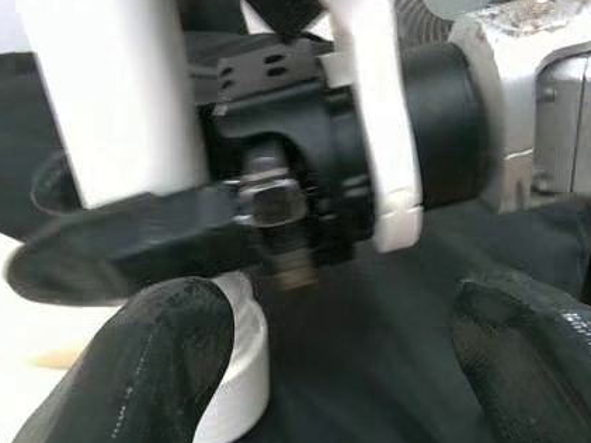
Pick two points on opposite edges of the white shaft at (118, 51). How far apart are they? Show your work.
Actual size: about 3.4 cm
Opposite edges: (40, 70), (181, 36)
Size in the image = sqrt((181 - 40)^2 + (70 - 36)^2) = 145 px
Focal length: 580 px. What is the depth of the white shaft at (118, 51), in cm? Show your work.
Depth = focal length * actual size / size in the image = 580 * 3.4 / 145 = 13.6 cm
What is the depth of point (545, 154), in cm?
15.0
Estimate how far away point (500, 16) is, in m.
0.144
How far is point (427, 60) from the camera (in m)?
0.149
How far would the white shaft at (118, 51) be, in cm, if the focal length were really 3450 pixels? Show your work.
Depth = focal length * actual size / size in the image = 3450 * 3.4 / 145 = 80.9 cm
